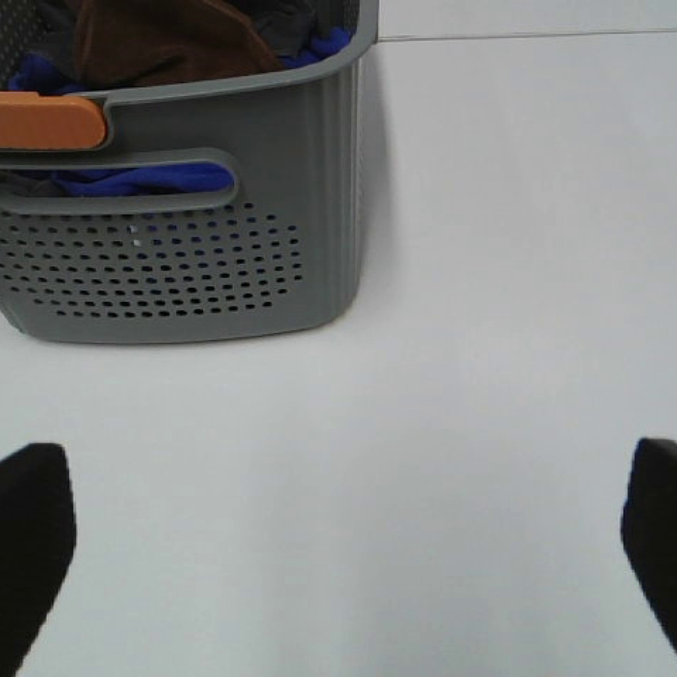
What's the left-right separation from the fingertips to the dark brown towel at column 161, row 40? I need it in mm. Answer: 124 millimetres left
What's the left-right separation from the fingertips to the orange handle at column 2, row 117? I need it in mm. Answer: 141 millimetres left
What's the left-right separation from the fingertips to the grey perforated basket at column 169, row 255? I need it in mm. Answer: 94 millimetres left
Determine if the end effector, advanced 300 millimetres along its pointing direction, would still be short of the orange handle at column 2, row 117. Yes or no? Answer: no
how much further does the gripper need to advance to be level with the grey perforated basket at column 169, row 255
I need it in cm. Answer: 26.3 centimetres
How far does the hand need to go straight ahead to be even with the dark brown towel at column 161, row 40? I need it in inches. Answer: 16.4 inches
